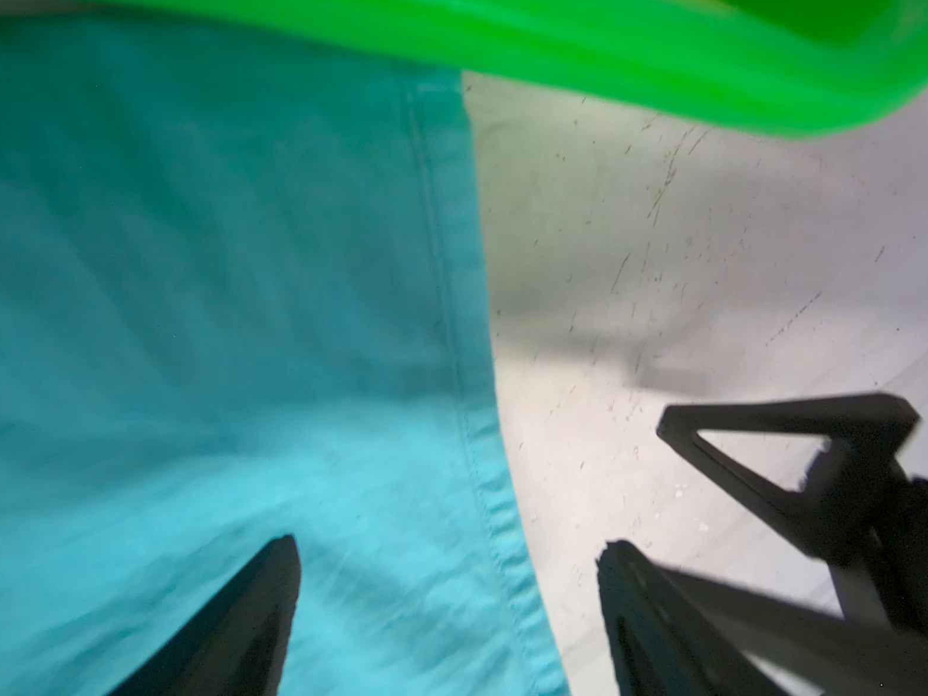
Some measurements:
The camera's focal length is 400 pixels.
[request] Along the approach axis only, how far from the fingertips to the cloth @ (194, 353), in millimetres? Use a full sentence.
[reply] Depth-wise, along the approach, the cloth @ (194, 353) lies in front of the fingers by 45 mm.
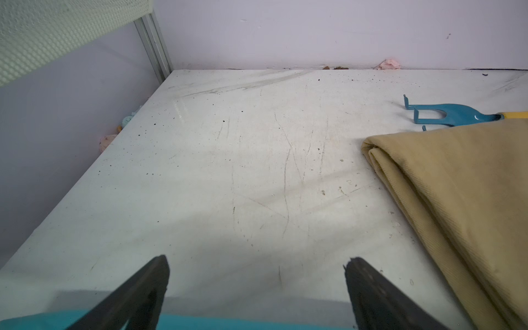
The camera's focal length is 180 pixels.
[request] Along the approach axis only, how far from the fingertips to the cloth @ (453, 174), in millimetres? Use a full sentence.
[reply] Depth-wise, along the approach, the cloth @ (453, 174) lies in front of the fingers by 88 mm.
